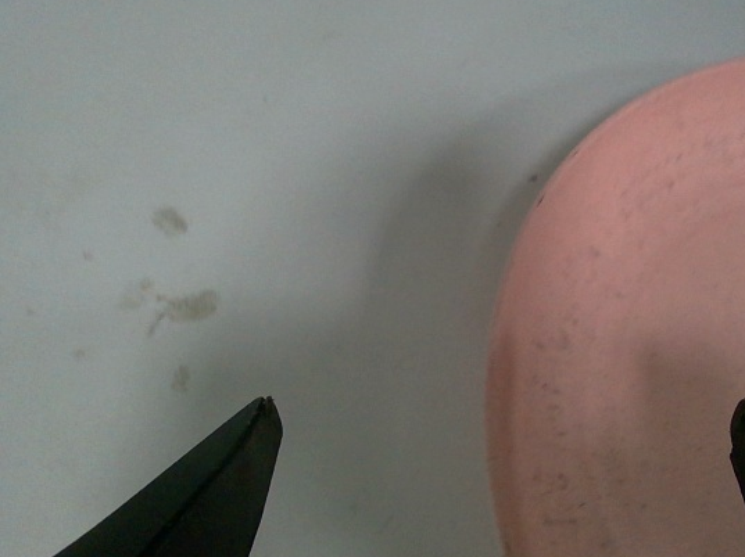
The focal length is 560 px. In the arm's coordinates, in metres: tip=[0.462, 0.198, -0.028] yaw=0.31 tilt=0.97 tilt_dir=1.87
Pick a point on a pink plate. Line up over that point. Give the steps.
Pink plate: at (698, 268)
Spot straight below the gripper: (473, 439)
Gap right in the picture ~ 0.072 m
Gap up in the picture ~ 0.056 m
Picture right, in the arm's axes = (cos(yaw), sin(yaw)) = (cos(0.31), sin(0.31)) = (0.952, 0.305)
Picture up, in the arm's axes = (-sin(yaw), cos(yaw)) = (-0.305, 0.952)
Move = gap right * picture right + gap up * picture up = 0.072 * (0.952, 0.305) + 0.056 * (-0.305, 0.952) = (0.051, 0.075) m
Goal = tip + move = (0.462, 0.198) + (0.051, 0.075) = (0.513, 0.273) m
Length of the move = sqrt(0.051**2 + 0.075**2) = 0.091 m
Lined up to begin with (within 0.02 m)? 0.091 >= 0.02, so no
